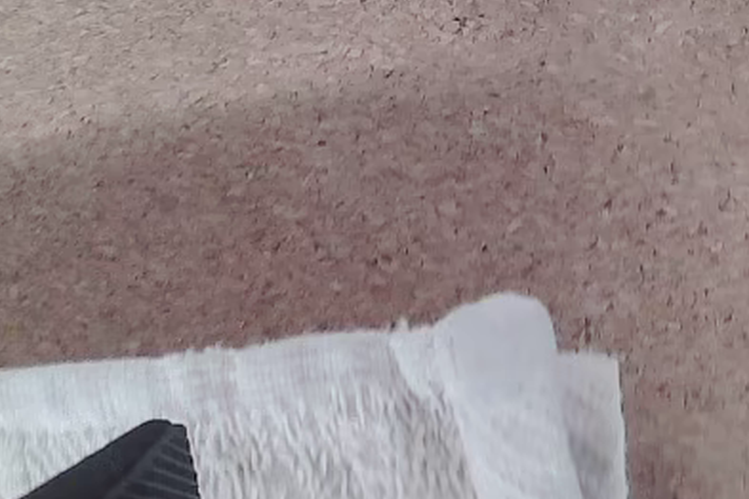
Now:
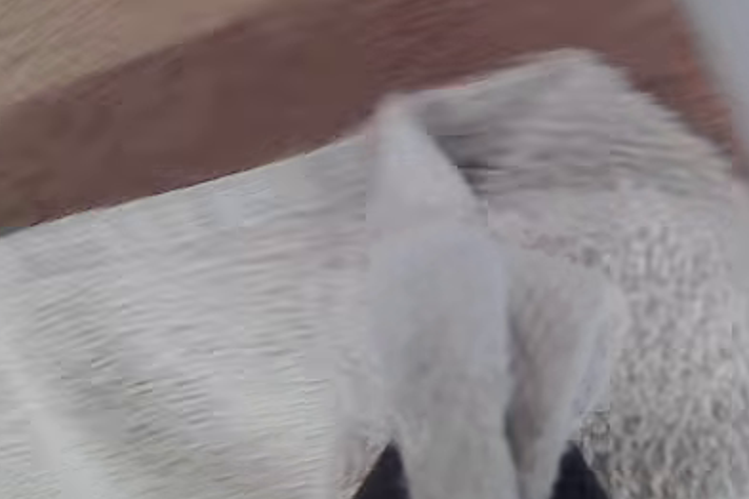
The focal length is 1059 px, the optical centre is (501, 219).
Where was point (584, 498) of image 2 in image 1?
on the gripper
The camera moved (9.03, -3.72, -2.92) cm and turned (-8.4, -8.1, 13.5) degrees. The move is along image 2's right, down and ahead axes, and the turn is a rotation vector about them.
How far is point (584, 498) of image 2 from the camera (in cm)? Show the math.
In image 1: it moves with the camera, so can't triangulate
Depth by eye ≈ 7.6 cm
